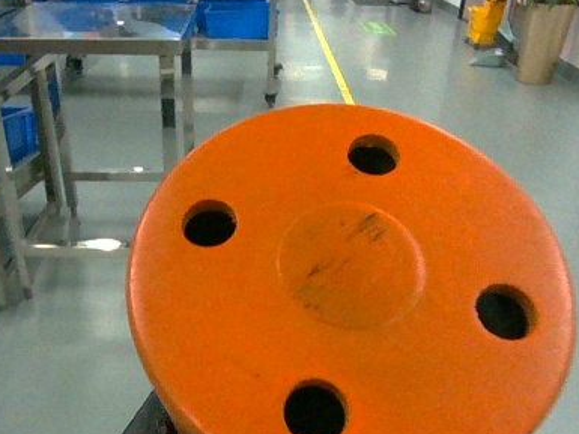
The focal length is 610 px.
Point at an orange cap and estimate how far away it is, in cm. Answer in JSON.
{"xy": [355, 293], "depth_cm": 6.2}
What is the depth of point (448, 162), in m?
0.068
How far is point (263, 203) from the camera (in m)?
0.067
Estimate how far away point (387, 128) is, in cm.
7.0
